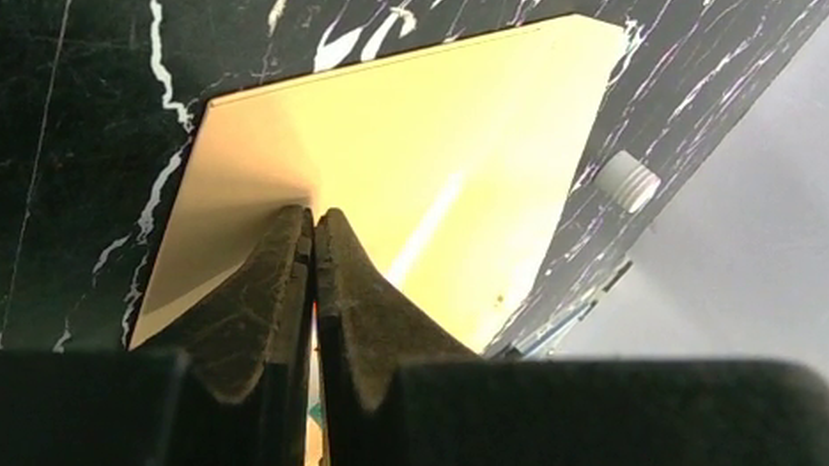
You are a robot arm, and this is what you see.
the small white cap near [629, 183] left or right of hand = Right.
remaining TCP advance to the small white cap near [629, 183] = 11.1 cm.
